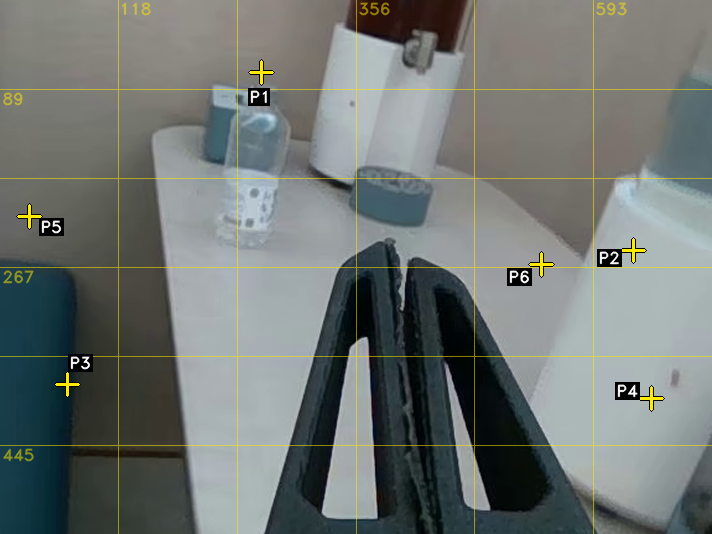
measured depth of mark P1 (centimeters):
147.2
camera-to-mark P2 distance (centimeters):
61.7
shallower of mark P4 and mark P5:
mark P4
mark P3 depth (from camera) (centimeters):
118.9
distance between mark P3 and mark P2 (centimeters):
88.3
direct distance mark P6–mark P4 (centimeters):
58.3
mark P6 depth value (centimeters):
118.5
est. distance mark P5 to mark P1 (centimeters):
50.5
